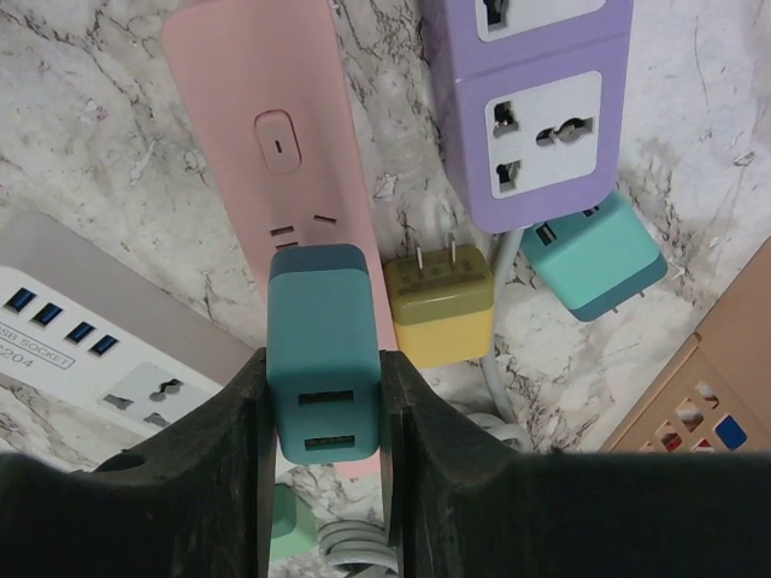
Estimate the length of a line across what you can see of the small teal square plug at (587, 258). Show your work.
Physical span ≈ 3.9 cm
Edge pixels: (547, 284), (640, 224)
Apparent span = √((640 - 547)² + (284 - 224)²) = 111 px
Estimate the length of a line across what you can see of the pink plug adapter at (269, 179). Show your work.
Physical span ≈ 4.2 cm
Edge pixels: (220, 189), (359, 161)
Apparent span = √((359 - 220)² + (189 - 161)²) = 142 px
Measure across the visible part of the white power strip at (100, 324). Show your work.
Physical span ≈ 5.6 cm
Edge pixels: (55, 395), (134, 273)
Apparent span = √((134 - 55)² + (395 - 273)²) = 145 px
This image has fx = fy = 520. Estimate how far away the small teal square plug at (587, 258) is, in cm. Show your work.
Distance = focal length · physical span / apparent span = 520 · 3.9 / 111 = 18.3 cm
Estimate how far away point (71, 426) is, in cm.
26.3
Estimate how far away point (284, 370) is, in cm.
11.6
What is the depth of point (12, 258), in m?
0.168
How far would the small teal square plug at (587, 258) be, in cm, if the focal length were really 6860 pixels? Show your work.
Distance = focal length · physical span / apparent span = 6860 · 3.9 / 111 = 241.0 cm
